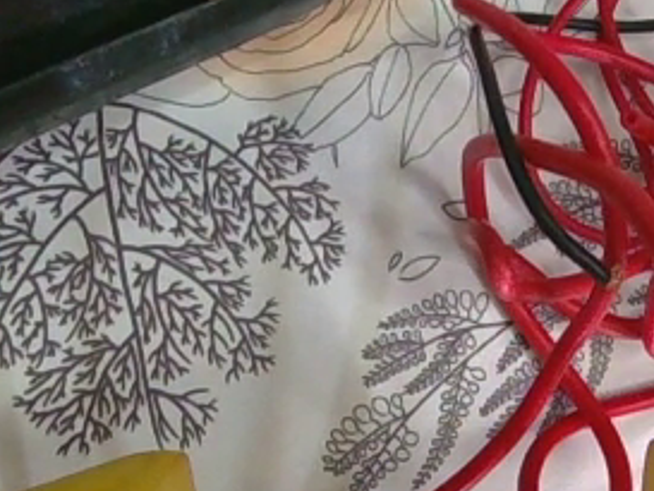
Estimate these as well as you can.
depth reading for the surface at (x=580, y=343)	126 mm
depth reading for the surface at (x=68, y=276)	119 mm
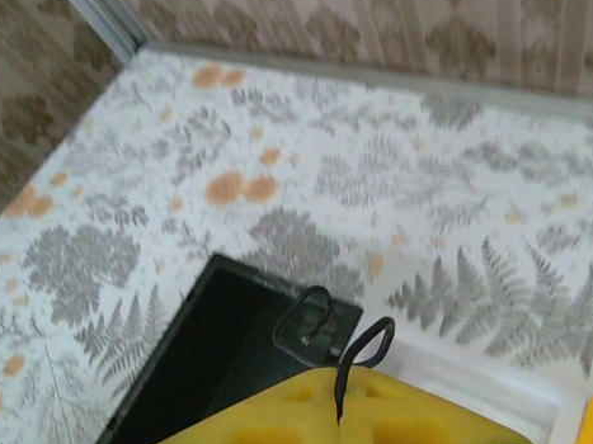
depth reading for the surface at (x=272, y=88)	542 mm
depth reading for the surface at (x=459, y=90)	450 mm
